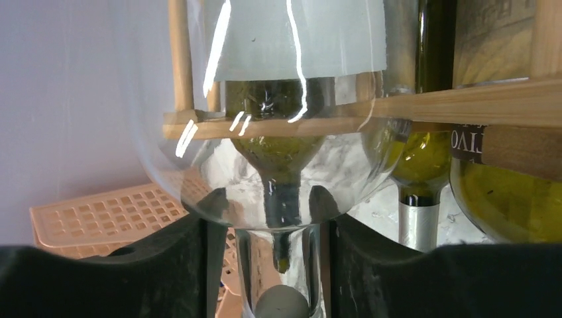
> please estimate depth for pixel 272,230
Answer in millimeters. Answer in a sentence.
Pixel 272,230 sits 92 millimeters from the camera.
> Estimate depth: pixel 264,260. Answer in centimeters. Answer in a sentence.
From where the picture was taken, pixel 264,260 is about 10.1 centimeters away.
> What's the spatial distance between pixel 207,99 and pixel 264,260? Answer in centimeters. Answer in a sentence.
Measured in 3D, the distance from pixel 207,99 to pixel 264,260 is 5.8 centimeters.
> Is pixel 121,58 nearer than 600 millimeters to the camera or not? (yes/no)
yes
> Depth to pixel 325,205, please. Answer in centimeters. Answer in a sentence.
Pixel 325,205 lies at roughly 9.1 centimeters from the camera.
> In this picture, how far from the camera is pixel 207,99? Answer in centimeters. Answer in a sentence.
The range from the camera to pixel 207,99 is 7.9 centimeters.
